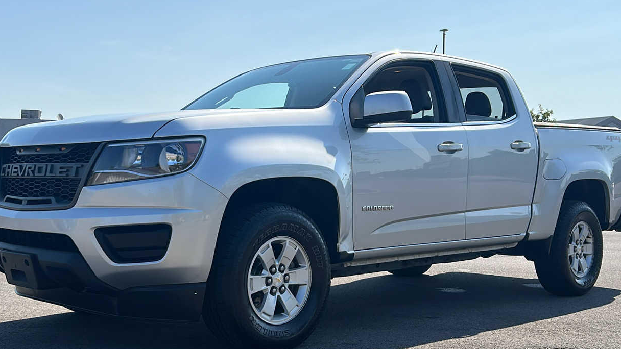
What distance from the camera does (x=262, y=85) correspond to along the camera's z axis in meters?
5.78

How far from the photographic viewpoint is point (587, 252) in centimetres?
706

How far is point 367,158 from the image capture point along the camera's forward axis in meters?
4.94

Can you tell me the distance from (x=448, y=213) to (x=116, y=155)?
2.63 m

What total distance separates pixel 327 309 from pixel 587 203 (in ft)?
10.2

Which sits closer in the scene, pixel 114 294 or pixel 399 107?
pixel 114 294

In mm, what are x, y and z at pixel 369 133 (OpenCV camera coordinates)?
(413, -288, 4997)

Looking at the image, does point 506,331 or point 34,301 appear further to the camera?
point 34,301

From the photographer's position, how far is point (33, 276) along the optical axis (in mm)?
4087

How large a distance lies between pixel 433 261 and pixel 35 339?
302 cm

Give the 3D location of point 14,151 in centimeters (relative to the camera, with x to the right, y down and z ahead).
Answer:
(-194, -15, 465)

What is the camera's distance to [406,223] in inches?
205

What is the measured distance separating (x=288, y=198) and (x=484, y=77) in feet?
8.54

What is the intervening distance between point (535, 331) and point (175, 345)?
2613 millimetres

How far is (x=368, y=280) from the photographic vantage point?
7.90m

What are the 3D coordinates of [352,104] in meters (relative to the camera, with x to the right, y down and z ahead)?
(0.29, -0.49, 4.99)

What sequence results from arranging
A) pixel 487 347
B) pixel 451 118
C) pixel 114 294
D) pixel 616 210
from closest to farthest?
pixel 114 294, pixel 487 347, pixel 451 118, pixel 616 210

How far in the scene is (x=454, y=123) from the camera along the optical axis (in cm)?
573

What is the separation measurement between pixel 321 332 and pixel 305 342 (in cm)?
37

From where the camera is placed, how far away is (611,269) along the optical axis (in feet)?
28.7

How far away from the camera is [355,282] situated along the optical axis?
7.70 meters

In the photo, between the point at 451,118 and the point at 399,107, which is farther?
the point at 451,118

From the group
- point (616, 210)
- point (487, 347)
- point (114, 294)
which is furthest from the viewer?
point (616, 210)
